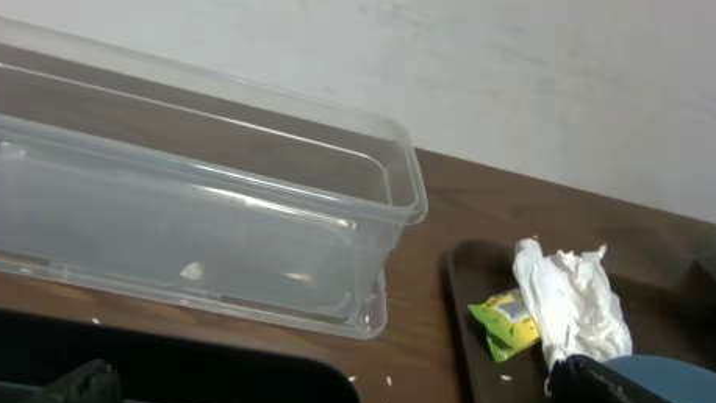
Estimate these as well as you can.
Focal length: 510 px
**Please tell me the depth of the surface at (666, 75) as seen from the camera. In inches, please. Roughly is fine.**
24 inches.

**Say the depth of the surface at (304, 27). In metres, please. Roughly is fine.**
0.56 metres.

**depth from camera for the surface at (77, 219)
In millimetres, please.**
281 millimetres.

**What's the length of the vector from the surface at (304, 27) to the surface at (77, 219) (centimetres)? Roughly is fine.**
36 centimetres.

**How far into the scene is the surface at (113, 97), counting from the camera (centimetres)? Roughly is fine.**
37 centimetres.

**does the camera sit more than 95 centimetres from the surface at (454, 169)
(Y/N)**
N.

